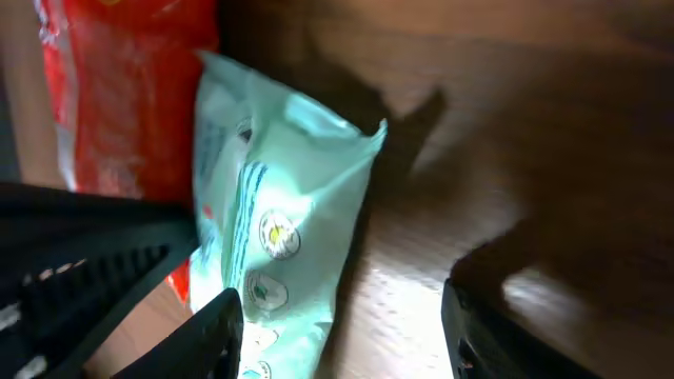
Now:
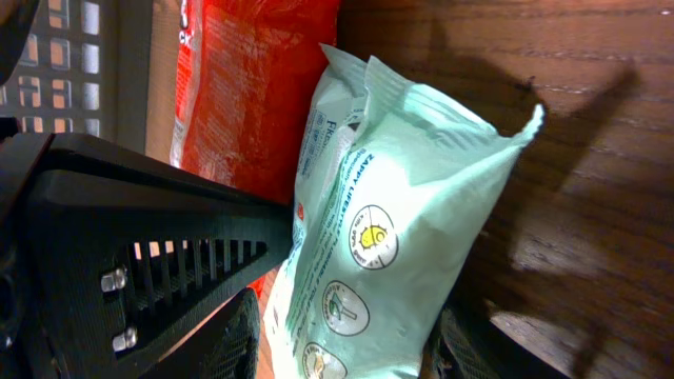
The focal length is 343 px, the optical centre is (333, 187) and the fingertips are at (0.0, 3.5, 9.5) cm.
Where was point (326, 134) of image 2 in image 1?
[219, 139]
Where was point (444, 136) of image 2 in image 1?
[320, 141]
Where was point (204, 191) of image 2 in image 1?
[110, 210]
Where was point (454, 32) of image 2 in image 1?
[320, 40]
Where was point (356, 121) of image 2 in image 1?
[246, 130]
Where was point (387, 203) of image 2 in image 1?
[284, 207]
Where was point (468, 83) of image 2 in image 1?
[334, 86]
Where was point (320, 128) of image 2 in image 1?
[212, 134]
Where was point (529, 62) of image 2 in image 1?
[377, 71]
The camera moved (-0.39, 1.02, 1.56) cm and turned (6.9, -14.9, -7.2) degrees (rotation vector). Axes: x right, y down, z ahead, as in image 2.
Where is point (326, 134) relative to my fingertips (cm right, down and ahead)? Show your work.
Same point in image 1: (219, 139)
Lens distortion: small
Without the rotation = (219, 139) rotated by (-6.9, 14.9, 7.2) degrees = (317, 174)
Disparity in y = 174 - 134 = 40 px
Pixels from centre = 174 - 187 = -13 px
Depth = (focal length × move down - pixels from centre × move ahead) / disparity = (343 × 1.02 - (-13) × 1.56) / 40 = (349.86 - (-20.28)) / 40 = 370.14 / 40 = 9.3 cm
Right of the camera = (x - centre x) × depth / focal length = (326 - 333) × 9.3 / 343 = -0.2 cm
Down from the camera = (y - centre y) × depth / focal length = (134 - 187) × 9.3 / 343 = -1.4 cm
From the fingertips = (right, down, depth) - fingertips = (-0.2, -1.4, 9.3) - (0.0, 3.5, 9.5) = (-0.2, -4.9, -0.2) cm
Between the fingers? no
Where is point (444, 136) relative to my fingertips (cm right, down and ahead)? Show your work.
Same point in image 1: (320, 141)
Lens distortion: small
Without the rotation = (320, 141) rotated by (-6.9, 14.9, 7.2) degrees = (413, 186)
Disparity in y = 186 - 136 = 50 px
Pixels from centre = 186 - 187 = -1 px
Depth = (focal length × move down - pixels from centre × move ahead) / disparity = (343 × 1.02 - (-1) × 1.56) / 50 = (349.86 - (-1.56)) / 50 = 351.42 / 50 = 7.0 cm
Right of the camera = (x - centre x) × depth / focal length = (444 - 333) × 7.0 / 343 = 2.3 cm
Down from the camera = (y - centre y) × depth / focal length = (136 - 187) × 7.0 / 343 = -1.0 cm
From the fingertips = (right, down, depth) - fingertips = (2.3, -1.0, 7.0) - (0.0, 3.5, 9.5) = (2.3, -4.5, -2.5) cm
Between the fingers? no
